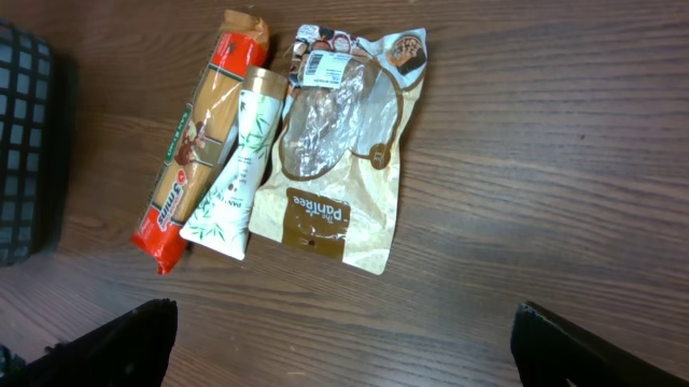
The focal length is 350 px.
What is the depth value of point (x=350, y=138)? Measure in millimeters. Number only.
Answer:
334
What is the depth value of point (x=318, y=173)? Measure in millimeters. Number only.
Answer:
346
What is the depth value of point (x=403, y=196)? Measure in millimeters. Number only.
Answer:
336
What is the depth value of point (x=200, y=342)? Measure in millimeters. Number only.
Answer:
428
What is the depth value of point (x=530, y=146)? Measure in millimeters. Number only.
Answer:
294
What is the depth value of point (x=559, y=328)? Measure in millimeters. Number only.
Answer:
75
